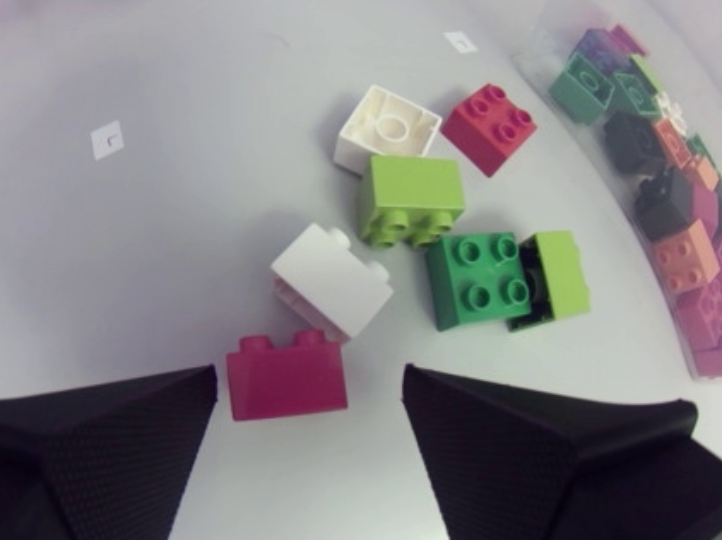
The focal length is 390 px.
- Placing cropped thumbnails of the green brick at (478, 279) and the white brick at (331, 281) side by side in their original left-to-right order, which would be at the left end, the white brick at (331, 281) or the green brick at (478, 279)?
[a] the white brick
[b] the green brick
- a
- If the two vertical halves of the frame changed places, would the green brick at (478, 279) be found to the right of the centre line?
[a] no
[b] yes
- a
